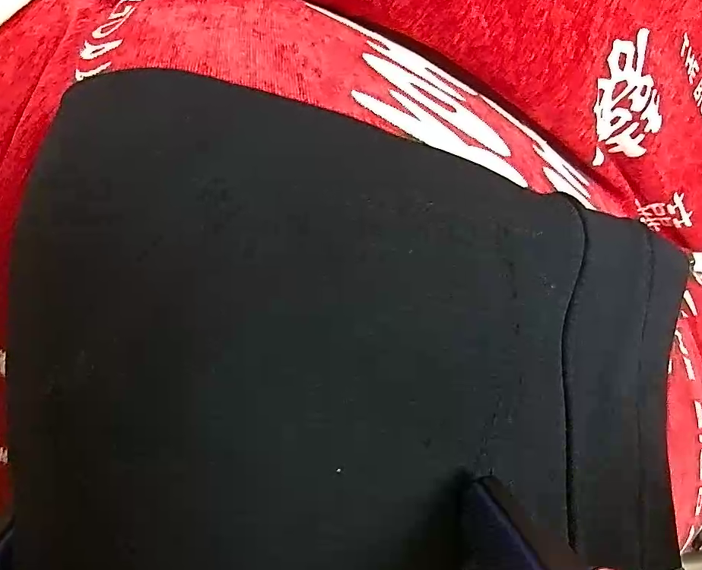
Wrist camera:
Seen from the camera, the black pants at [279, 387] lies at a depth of 9.3cm.
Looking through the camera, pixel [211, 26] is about 25.9cm away.
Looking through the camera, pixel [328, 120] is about 12.4cm away.
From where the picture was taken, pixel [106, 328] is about 7.9cm away.
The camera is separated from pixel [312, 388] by 9.7cm.
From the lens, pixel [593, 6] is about 40.3cm away.
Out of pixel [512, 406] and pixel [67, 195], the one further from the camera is pixel [512, 406].
